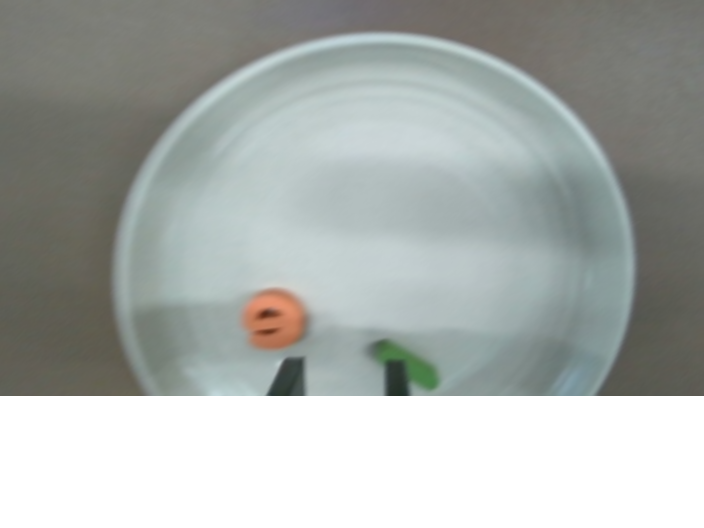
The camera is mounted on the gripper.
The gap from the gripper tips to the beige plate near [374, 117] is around 10.2 centimetres.
